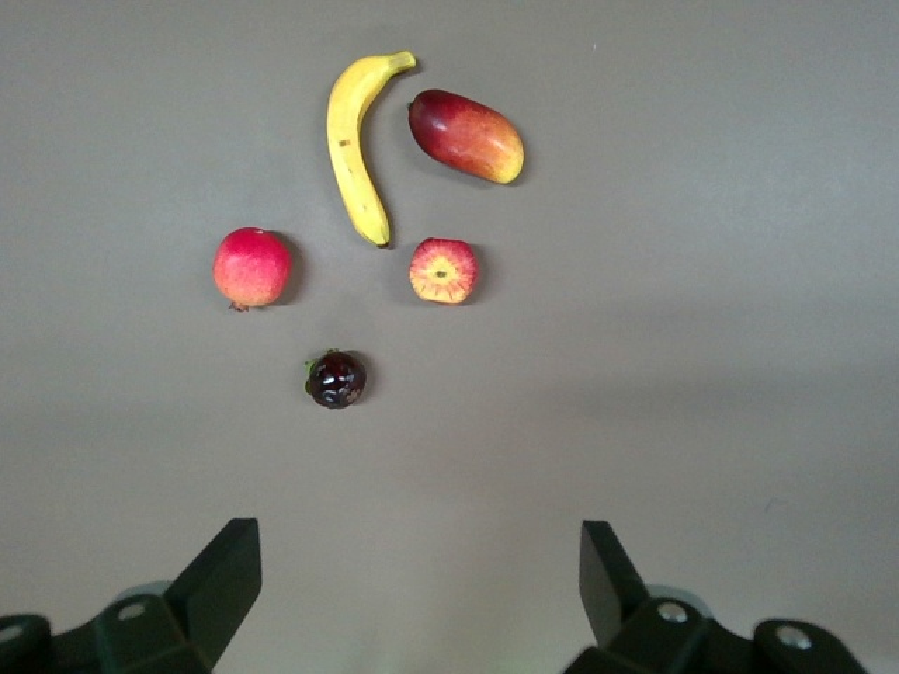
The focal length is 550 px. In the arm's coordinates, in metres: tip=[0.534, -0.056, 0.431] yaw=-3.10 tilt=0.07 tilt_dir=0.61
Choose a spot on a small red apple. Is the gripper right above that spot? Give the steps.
Small red apple: pixel (444, 263)
Where the gripper would land: (467, 350)
Gap right in the image: about -0.019 m
Gap up in the image: about 0.094 m
Image right, in the arm's axes = (cos(yaw), sin(yaw)) = (cos(-3.10), sin(-3.10)) = (-0.999, -0.042)
Image up, in the arm's axes = (-sin(yaw), cos(yaw)) = (0.042, -0.999)
Move = gap right * image right + gap up * image up = -0.019 * (-0.999, -0.042) + 0.094 * (0.042, -0.999) = (0.023, -0.093) m
New position = tip + move = (0.534, -0.056) + (0.023, -0.093) = (0.557, -0.149) m
Length of the move = sqrt(0.023^2 + (-0.093)^2) = 0.096 m
Lined up (within 0.02 m)? 0.096 >= 0.02, so no
